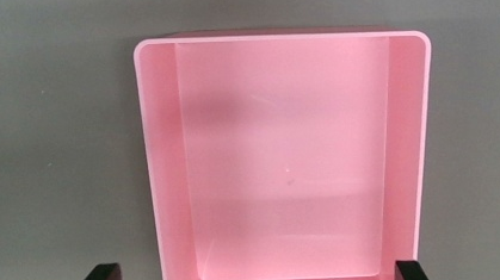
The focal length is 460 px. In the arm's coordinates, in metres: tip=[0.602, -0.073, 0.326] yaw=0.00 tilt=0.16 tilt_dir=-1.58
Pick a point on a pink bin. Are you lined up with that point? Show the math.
Pink bin: at (284, 187)
Where the gripper would land: (275, 72)
Error right in the image ≈ 0.007 m
Error up in the image ≈ -0.133 m
Image right, in the arm's axes = (cos(yaw), sin(yaw)) = (cos(0.00), sin(0.00)) = (1.000, 0.000)
Image up, in the arm's axes = (-sin(yaw), cos(yaw)) = (0.000, 1.000)
Move = error right × image right + error up × image up = 0.007 × (1.000, 0.000) + (-0.133) × (0.000, 1.000) = (0.007, -0.133) m
New position = tip + move = (0.602, -0.073) + (0.007, -0.133) = (0.609, -0.206) m
Distance to move = √(0.007² + (-0.133)²) = 0.133 m
Lined up (within 0.02 m)? 0.133 ≥ 0.02, so no
